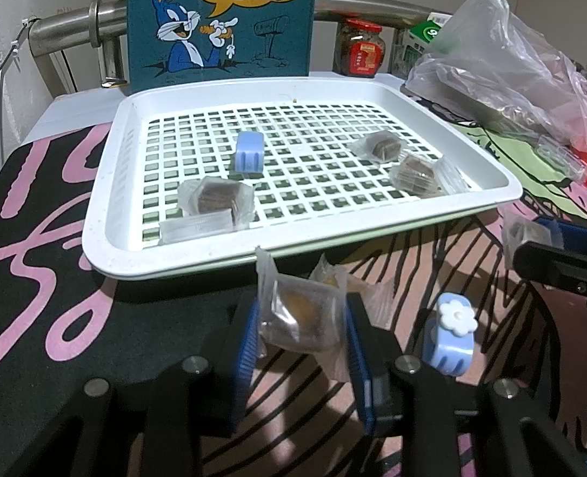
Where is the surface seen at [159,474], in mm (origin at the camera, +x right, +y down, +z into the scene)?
(-24, 43, 46)

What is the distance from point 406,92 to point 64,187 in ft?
1.582

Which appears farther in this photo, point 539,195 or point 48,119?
point 48,119

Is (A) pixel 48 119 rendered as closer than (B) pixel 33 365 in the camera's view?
No

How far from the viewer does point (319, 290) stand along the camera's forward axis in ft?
0.368

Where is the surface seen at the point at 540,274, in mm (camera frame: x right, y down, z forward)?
(116, 19, 125)

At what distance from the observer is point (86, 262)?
179mm

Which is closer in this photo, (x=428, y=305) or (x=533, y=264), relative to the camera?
(x=533, y=264)

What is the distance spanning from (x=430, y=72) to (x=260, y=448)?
493mm

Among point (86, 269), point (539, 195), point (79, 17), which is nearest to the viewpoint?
point (86, 269)

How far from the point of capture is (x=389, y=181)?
0.817ft

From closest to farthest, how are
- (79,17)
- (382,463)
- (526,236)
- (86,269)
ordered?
(382,463) < (526,236) < (86,269) < (79,17)

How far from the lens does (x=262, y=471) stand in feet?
0.365

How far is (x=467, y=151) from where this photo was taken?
272mm

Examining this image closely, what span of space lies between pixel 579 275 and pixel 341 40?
53.2 cm

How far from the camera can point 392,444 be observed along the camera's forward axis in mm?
122

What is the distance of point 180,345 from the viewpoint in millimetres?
151

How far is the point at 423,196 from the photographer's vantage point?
234 mm

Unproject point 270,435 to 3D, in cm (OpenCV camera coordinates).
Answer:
(-1.0, 8.4, 12.4)

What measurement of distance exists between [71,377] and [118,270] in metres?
0.063

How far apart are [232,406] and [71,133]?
345 millimetres

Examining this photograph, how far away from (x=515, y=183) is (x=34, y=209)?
1.295ft

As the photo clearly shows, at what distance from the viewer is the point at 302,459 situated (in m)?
0.117
